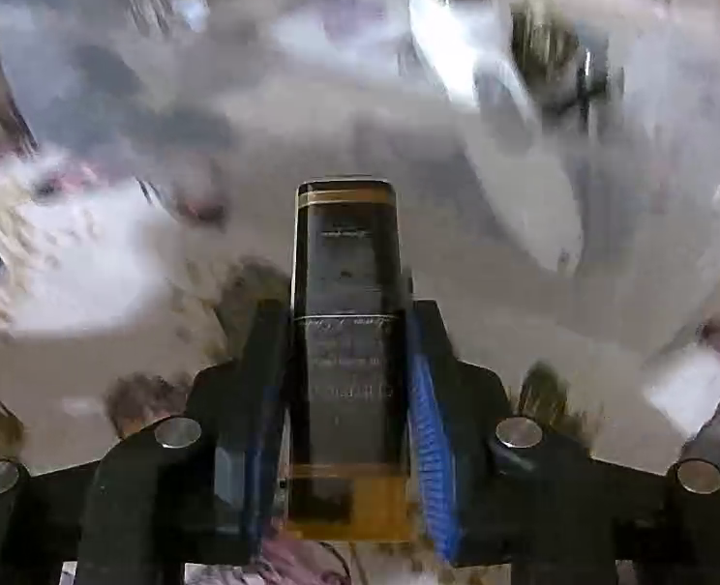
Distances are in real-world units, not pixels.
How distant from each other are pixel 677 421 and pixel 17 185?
252 millimetres

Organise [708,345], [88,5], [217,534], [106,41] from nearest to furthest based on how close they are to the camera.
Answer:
[217,534] < [106,41] < [708,345] < [88,5]

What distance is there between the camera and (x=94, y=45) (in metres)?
0.155

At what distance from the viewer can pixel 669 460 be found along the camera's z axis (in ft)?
0.512

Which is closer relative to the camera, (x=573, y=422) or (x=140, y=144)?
(x=573, y=422)

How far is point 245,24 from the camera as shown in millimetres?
274

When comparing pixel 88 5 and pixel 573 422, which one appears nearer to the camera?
pixel 573 422

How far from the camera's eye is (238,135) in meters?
0.225

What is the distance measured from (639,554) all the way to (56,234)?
20.3 centimetres

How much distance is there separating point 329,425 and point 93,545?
0.054 metres

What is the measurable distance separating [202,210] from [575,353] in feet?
0.439

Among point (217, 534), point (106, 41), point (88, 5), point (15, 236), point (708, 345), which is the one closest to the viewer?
point (217, 534)

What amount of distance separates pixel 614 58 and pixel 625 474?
0.815 ft

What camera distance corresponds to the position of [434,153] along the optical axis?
21.7 centimetres

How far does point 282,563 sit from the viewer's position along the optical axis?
5.65 inches

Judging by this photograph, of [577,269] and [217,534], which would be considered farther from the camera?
[577,269]

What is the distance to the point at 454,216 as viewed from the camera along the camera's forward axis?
0.673 feet

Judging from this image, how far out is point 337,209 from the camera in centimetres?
13.3

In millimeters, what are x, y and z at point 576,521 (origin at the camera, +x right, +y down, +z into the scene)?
(27, 30, 68)

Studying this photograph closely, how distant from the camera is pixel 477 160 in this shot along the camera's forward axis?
210 mm

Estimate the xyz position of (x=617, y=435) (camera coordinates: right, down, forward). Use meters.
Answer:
(0.075, 0.045, 0.162)

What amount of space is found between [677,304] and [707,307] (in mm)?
44

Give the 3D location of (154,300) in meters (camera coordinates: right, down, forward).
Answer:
(-0.066, 0.004, 0.185)
